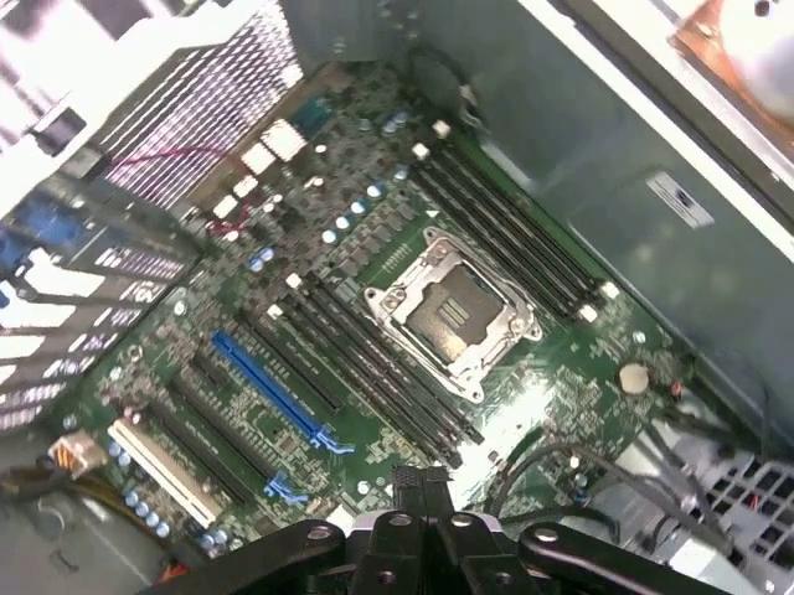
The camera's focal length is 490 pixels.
(1) Does the motherboard at (381,310) stretch wider than 70 centimeters?
(A) No
(B) Yes
Solution: A
(2) How far away from the viewer does the motherboard at (381,310) sit?
(A) 32 centimeters
(B) 10 centimeters
(C) 15 centimeters
(D) 21 centimeters
Solution: A
(3) I want to know how far the CPU socket at (453,312) is from the camera.
(A) 60 centimeters
(B) 17 centimeters
(C) 9 centimeters
(D) 32 centimeters
Solution: D
